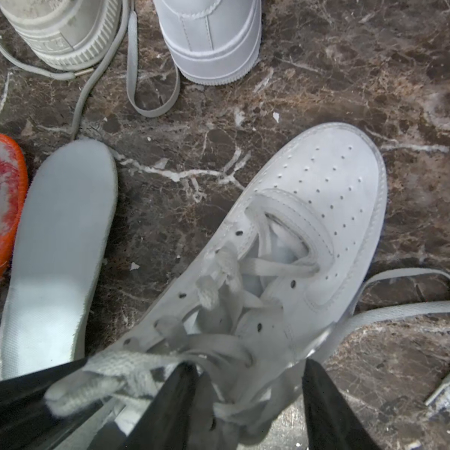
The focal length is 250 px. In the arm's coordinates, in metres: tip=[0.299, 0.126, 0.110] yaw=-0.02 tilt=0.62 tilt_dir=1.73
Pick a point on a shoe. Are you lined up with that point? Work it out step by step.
Shoe: at (211, 30)
Where the gripper would land, going straight down: (261, 323)
Gap right in the image ≈ -0.028 m
Gap up in the image ≈ 0.177 m
Image right, in the arm's axes = (cos(yaw), sin(yaw)) = (cos(-0.02), sin(-0.02)) = (1.000, -0.020)
Image up, in the arm's axes = (-sin(yaw), cos(yaw)) = (0.020, 1.000)
Move = gap right * image right + gap up * image up = -0.028 * (1.000, -0.020) + 0.177 * (0.020, 1.000) = (-0.024, 0.178) m
Goal = tip + move = (0.299, 0.126) + (-0.024, 0.178) = (0.275, 0.304) m
Distance to move = sqrt((-0.024)^2 + 0.178^2) = 0.180 m
Lined up (within 0.02 m)? 0.180 >= 0.02, so no
